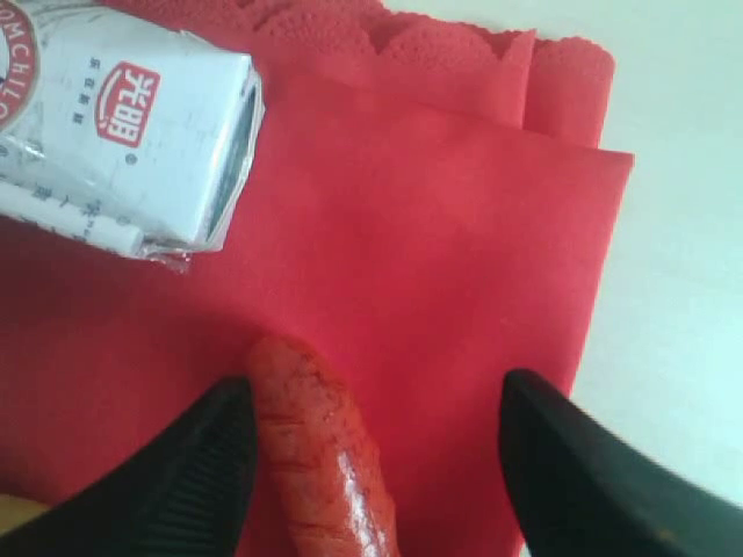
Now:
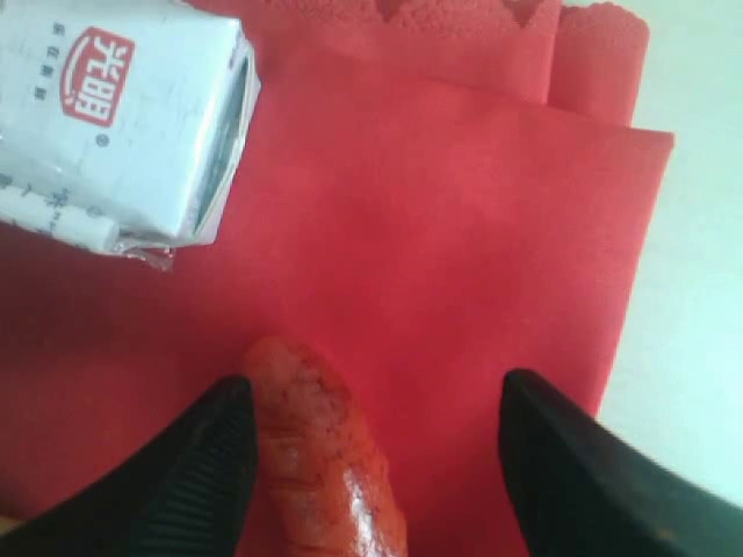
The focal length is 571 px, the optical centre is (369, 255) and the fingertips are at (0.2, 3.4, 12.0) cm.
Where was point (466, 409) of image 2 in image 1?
[450, 401]
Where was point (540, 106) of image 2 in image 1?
[516, 129]
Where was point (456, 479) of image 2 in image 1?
[441, 465]
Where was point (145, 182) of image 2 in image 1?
[167, 195]
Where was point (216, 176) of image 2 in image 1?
[226, 190]
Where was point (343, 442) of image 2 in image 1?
[339, 429]
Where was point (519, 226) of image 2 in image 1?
[497, 237]
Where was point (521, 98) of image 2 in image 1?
[499, 122]
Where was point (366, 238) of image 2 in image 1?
[360, 245]
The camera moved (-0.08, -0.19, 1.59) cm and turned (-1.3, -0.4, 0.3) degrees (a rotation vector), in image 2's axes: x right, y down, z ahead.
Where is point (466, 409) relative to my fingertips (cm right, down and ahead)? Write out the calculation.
Match in image 1: (450, 401)
Lens distortion: small
Without the rotation = (450, 401) rotated by (1.3, 0.4, -0.3) degrees = (454, 387)
Parallax in y = 387 - 409 = -22 px
Pixels from centre = 387 - 255 = 132 px
Depth = (focal length · move down - pixels from centre · move ahead) / parallax = (571 · (-0.19) - 132 · 1.59) / (-22) = (-108.49 - 209.88) / (-22) = -318.37 / (-22) = 14.5 cm
Right of the camera = (x - centre x) · depth / focal length = (466 - 369) · 14.5 / 571 = 2.5 cm
Down from the camera = (y - centre y) · depth / focal length = (409 - 255) · 14.5 / 571 = 3.9 cm
From the fingertips = (right, down, depth) - fingertips = (2.5, 3.9, 14.5) - (0.2, 3.4, 12.0) = (2.3, 0.5, 2.5) cm
Between the fingers? no
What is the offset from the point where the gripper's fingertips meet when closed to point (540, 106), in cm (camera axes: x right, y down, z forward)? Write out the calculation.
Match in image 1: (516, 129)
Lens distortion: small
Without the rotation = (516, 129) rotated by (1.3, 0.4, -0.3) degrees = (520, 114)
Parallax in x = 520 - 540 = -20 px
Pixels from centre = 520 - 369 = 151 px
Depth = (focal length · move right - pixels from centre · move ahead) / parallax = (571 · (-0.08) - 151 · 1.59) / (-20) = (-45.68 - 240.09) / (-20) = -285.77 / (-20) = 14.3 cm
Right of the camera = (x - centre x) · depth / focal length = (540 - 369) · 14.3 / 571 = 4.3 cm
Down from the camera = (y - centre y) · depth / focal length = (106 - 255) · 14.3 / 571 = -3.7 cm
From the fingertips = (right, down, depth) - fingertips = (4.3, -3.7, 14.3) - (0.2, 3.4, 12.0) = (4.1, -7.1, 2.3) cm
Between the fingers? no
